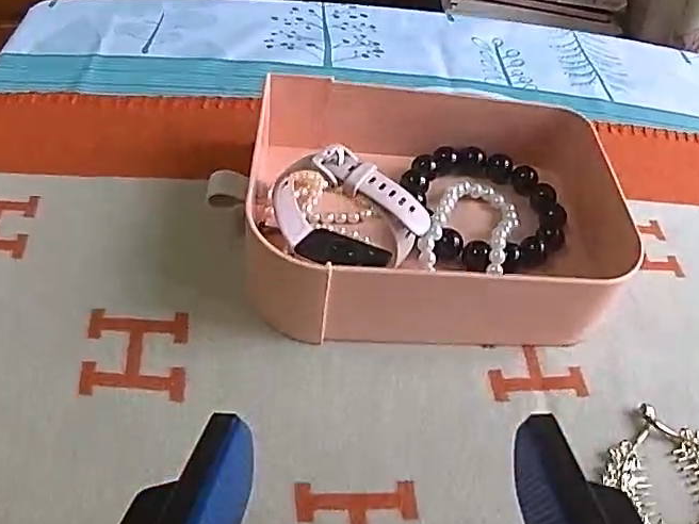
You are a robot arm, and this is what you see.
Q1. is the pink tray at pixel (317, 304) thinner than 6 inches across
(A) Yes
(B) No
A1. B

